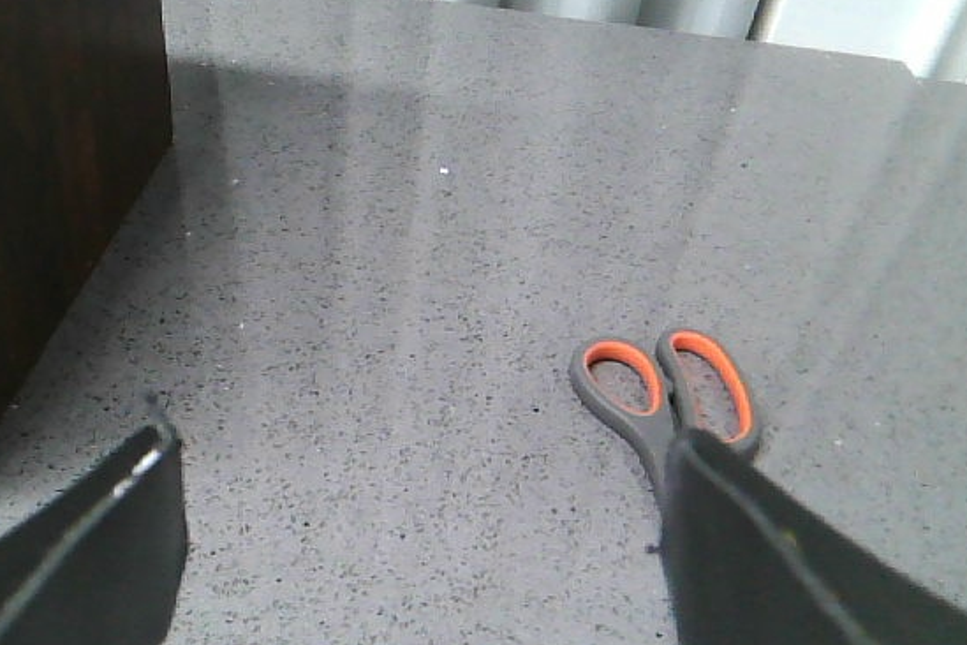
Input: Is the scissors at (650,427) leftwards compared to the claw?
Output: No.
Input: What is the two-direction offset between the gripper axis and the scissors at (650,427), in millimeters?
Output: To center the scissors at (650,427) on the tool axis, the gripper moves 90 millimeters to the right and 120 millimeters down.
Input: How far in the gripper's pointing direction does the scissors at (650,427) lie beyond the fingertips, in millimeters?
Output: In the gripper's forward direction, the gap from the tips to the scissors at (650,427) measures 204 millimeters.
